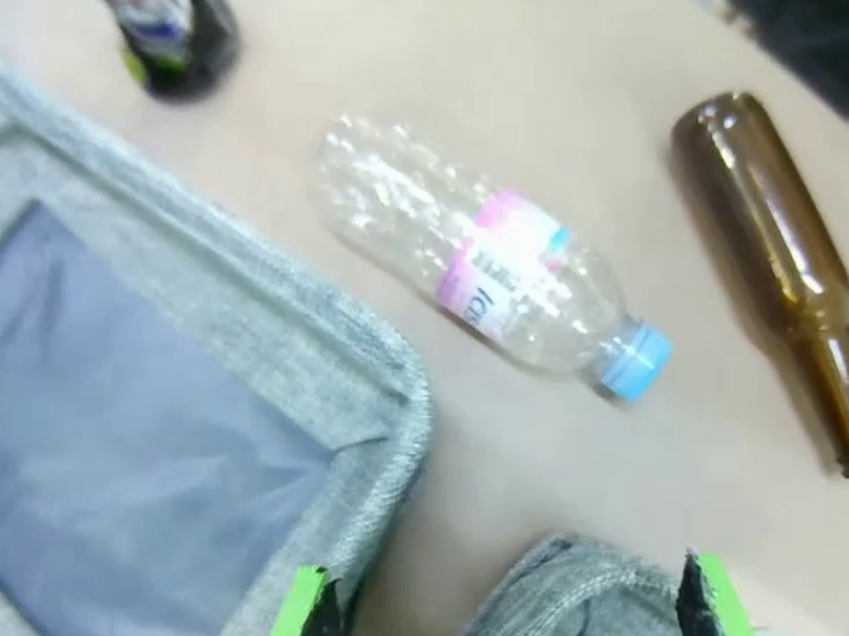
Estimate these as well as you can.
A gripper closing on the bottle at (465, 240) needs an opening of about 54 millimetres.
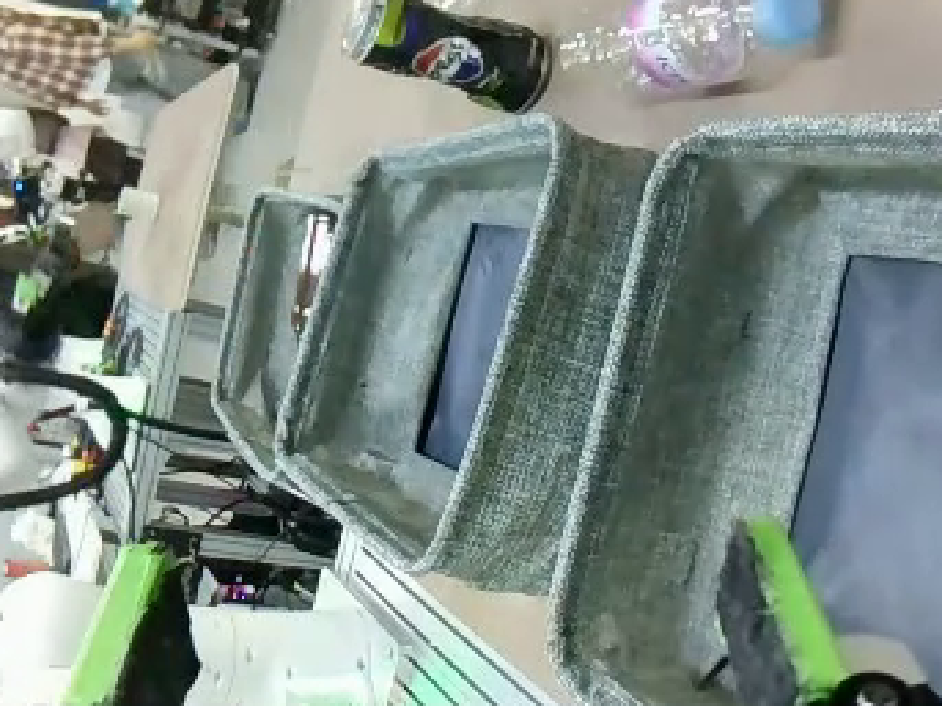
A gripper closing on the dark can at (492, 61) needs an opening of about 45 millimetres.
